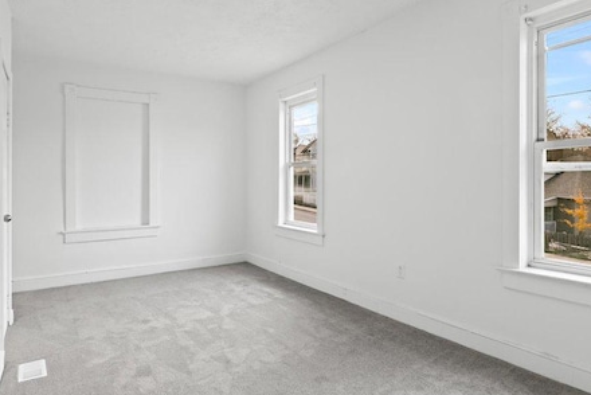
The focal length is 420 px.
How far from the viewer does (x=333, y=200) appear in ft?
14.4

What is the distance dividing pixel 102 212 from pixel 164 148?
43.2 inches

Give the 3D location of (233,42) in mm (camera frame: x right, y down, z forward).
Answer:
(-636, -1591, 4213)

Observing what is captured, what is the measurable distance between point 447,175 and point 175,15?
103 inches

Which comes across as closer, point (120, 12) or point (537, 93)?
point (537, 93)

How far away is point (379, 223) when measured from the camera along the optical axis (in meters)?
3.80

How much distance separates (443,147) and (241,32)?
220 centimetres

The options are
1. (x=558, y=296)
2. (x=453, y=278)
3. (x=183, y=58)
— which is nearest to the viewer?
(x=558, y=296)

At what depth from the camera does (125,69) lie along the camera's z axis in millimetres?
5243

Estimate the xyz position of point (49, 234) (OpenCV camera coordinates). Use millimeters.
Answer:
(-2806, 410, 4885)

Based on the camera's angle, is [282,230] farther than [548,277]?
Yes

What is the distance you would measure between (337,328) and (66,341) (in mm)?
2078

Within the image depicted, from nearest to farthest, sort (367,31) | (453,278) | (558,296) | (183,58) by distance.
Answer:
1. (558,296)
2. (453,278)
3. (367,31)
4. (183,58)

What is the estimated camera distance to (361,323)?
356 centimetres

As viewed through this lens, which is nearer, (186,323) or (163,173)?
(186,323)

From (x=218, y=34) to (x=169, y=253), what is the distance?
118 inches

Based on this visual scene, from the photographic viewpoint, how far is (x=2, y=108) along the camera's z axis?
3.05 m

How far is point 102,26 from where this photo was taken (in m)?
3.81

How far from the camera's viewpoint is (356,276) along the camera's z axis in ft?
13.4

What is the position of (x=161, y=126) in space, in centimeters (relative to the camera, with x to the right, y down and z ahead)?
(-175, -94, 550)

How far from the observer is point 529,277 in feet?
8.50

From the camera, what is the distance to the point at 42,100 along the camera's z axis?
189 inches

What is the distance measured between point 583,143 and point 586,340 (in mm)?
1131
